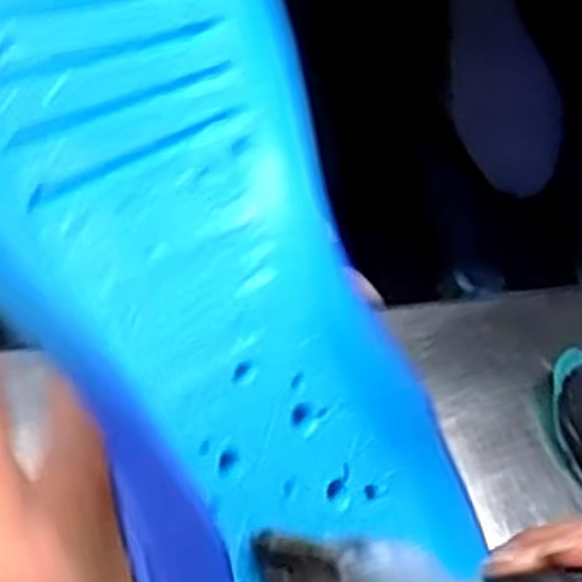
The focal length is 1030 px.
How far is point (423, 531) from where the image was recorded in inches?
10.07

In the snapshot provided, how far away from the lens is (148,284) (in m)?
0.233

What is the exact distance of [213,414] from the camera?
23.4 cm

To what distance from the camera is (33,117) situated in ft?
0.731

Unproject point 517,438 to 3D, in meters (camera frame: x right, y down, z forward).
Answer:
(0.120, 0.078, 0.560)

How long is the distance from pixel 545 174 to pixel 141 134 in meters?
0.488

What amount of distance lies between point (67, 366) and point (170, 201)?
4.7 centimetres

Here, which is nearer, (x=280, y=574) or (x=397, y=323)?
(x=280, y=574)

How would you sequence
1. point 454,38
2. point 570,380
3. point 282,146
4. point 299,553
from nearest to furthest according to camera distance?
point 299,553, point 282,146, point 570,380, point 454,38

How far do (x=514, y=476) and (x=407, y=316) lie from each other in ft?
0.333

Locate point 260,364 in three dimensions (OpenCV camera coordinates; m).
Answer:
(-0.008, 0.017, 0.244)

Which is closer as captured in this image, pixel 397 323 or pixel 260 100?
pixel 260 100

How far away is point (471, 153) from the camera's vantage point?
0.674 meters

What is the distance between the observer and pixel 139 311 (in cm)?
23.0

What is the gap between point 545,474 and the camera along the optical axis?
0.552 metres

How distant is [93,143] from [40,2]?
0.034 m

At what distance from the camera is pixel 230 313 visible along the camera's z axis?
0.243 metres

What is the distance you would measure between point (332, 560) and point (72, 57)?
0.413ft

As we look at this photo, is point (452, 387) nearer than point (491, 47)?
Yes

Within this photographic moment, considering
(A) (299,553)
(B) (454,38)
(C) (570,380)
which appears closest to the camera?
(A) (299,553)

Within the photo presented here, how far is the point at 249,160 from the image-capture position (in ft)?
0.825

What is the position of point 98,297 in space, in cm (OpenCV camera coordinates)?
(-4.3, 0.1, 22.5)
